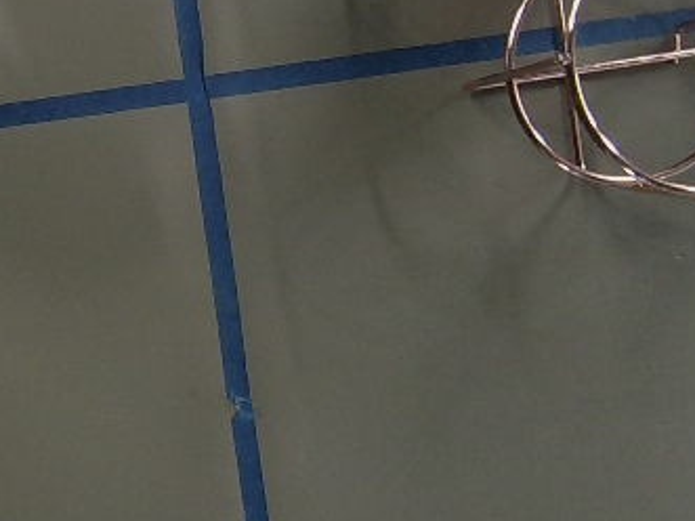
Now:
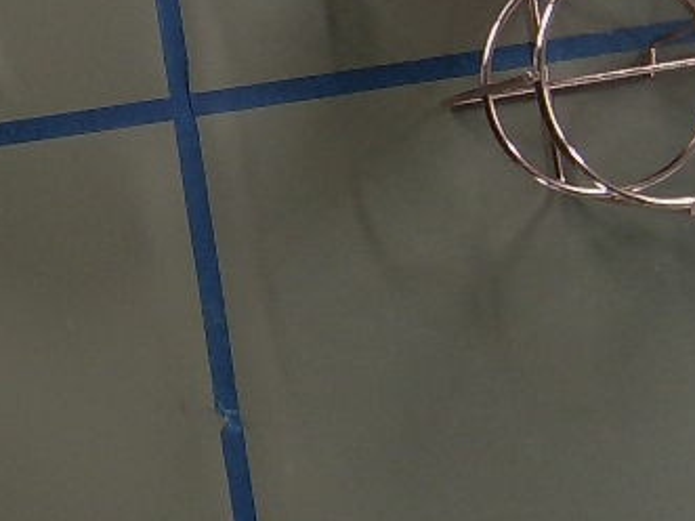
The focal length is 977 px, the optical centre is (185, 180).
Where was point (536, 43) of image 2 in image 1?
[563, 26]
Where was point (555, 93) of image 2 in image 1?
[581, 77]
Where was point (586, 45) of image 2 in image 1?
[610, 30]
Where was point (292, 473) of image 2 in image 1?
[304, 462]
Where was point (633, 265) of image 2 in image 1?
[653, 255]
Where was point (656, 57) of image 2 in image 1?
[681, 43]
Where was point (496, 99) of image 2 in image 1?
[519, 84]
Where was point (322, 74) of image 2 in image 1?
[340, 57]
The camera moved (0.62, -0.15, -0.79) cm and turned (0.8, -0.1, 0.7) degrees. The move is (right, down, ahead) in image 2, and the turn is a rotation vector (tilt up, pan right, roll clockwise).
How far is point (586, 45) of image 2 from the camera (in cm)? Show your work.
In image 1: (610, 30)
Lens distortion: small
With the camera's turn undone = (610, 30) rotated by (-0.8, 0.1, -0.7) degrees = (609, 39)
Disparity in x = 609 - 586 = 23 px
Pixels from centre = 609 - 185 = 424 px
Depth = (focal length * move right - pixels from centre * move ahead) / disparity = (977 * 0.62 - 424 * (-0.79)) / 23 = (605.74 - (-334.96)) / 23 = 940.7 / 23 = 40.9 cm
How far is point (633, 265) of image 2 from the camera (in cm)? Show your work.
In image 1: (653, 255)
Lens distortion: small
With the camera's turn undone = (653, 255) rotated by (-0.8, 0.1, -0.7) degrees = (657, 263)
Disparity in x = 657 - 633 = 24 px
Pixels from centre = 657 - 185 = 472 px
Depth = (focal length * move right - pixels from centre * move ahead) / disparity = (977 * 0.62 - 472 * (-0.79)) / 24 = (605.74 - (-372.88)) / 24 = 978.62 / 24 = 40.8 cm
